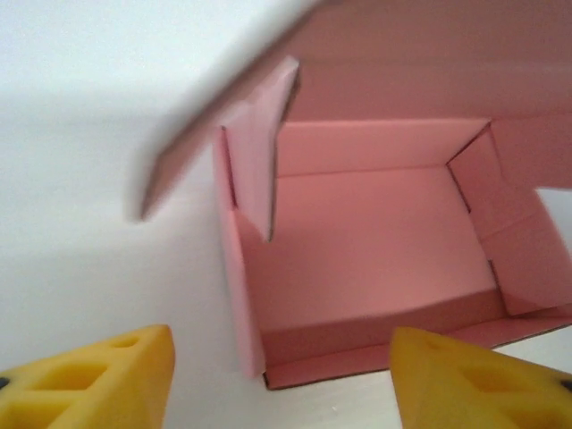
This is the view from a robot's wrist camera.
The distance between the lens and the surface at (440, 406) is 6.7 centimeters.
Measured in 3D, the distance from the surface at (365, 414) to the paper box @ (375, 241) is 8.5 centimeters.
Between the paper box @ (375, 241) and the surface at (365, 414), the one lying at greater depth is the paper box @ (375, 241).
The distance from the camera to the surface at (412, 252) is 19.6 centimeters.
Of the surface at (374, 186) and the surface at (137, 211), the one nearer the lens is the surface at (137, 211).
